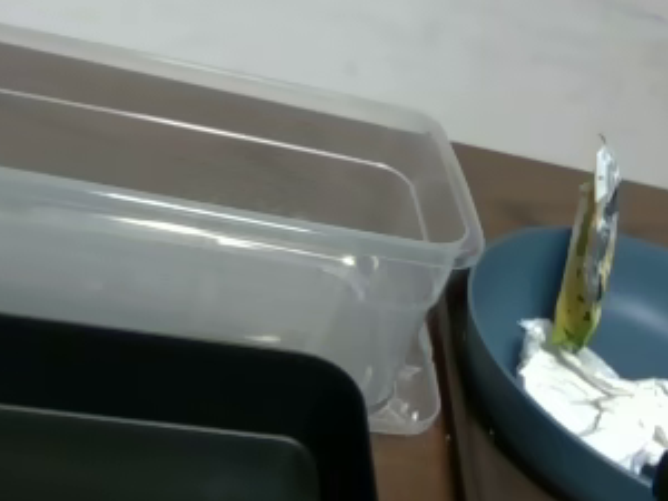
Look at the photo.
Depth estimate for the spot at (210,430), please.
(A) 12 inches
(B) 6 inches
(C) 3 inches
A

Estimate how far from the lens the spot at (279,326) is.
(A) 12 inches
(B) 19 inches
A

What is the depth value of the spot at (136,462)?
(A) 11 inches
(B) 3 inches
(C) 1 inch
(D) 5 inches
A

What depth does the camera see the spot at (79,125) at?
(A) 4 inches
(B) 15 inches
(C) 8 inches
B

